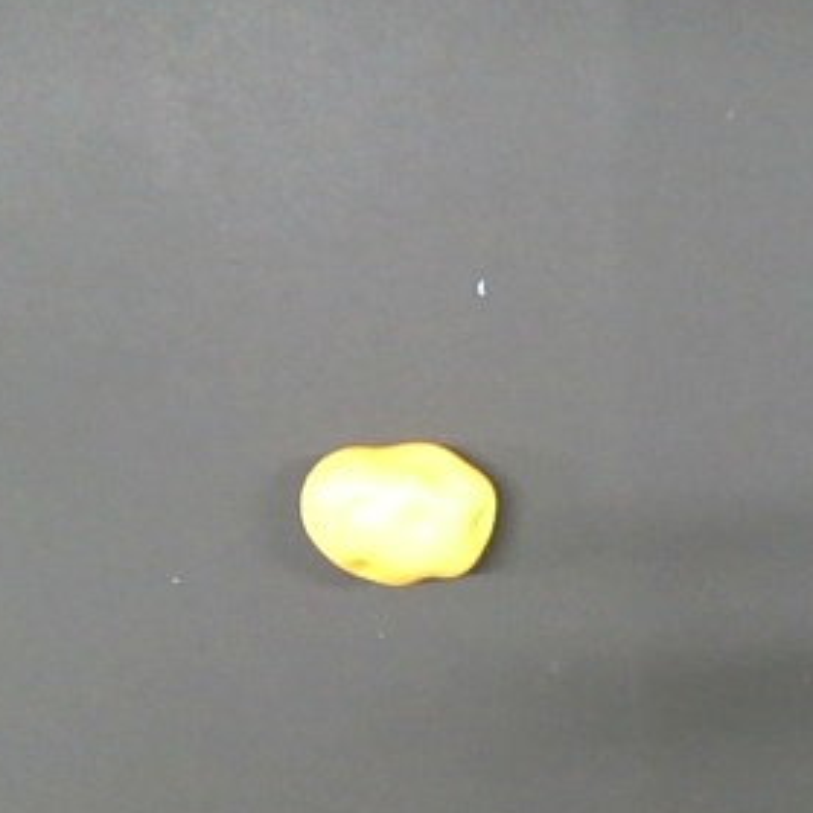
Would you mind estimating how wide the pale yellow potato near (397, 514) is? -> 3.6 inches.
